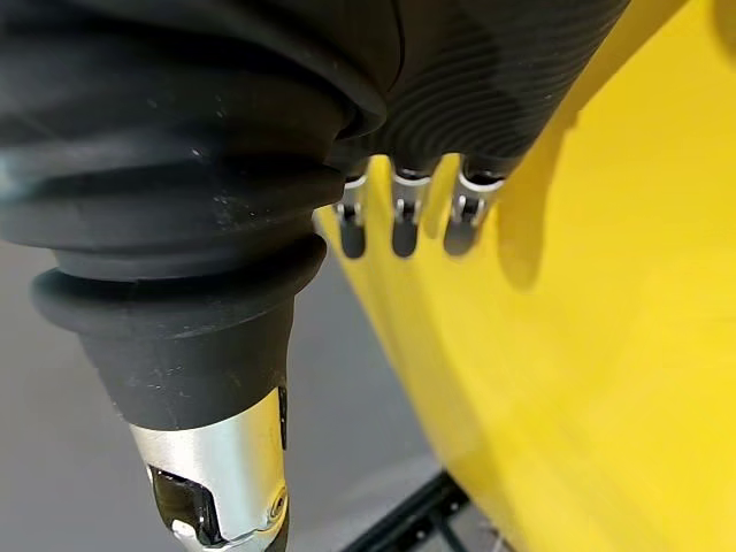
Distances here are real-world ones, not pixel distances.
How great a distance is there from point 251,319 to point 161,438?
3.7 cm

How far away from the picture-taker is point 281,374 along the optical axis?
8.2 centimetres

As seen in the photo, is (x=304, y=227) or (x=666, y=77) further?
(x=666, y=77)

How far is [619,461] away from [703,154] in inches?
4.16

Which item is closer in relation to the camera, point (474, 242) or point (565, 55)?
point (565, 55)

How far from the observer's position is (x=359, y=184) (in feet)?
0.471

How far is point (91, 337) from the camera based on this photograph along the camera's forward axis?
0.058 metres

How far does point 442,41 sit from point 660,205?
0.102m

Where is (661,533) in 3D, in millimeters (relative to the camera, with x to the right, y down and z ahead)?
(106, 86, 120)

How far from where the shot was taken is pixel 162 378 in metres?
0.064

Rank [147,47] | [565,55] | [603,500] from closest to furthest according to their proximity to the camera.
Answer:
1. [147,47]
2. [565,55]
3. [603,500]

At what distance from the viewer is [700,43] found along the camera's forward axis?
0.303ft

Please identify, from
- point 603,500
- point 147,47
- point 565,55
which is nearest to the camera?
point 147,47

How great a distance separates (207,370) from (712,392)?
0.403 feet

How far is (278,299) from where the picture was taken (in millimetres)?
63

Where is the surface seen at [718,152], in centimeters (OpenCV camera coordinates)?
(10.4, -4.0, 9.9)

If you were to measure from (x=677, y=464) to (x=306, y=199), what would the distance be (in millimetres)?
135

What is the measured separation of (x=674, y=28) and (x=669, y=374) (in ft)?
0.323

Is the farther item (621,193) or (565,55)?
(621,193)

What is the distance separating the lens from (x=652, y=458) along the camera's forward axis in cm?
11.3

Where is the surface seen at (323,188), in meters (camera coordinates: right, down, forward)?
(-0.007, -0.018, 0.062)

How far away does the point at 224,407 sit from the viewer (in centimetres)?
7.2

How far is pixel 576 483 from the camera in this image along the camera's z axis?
14.9cm
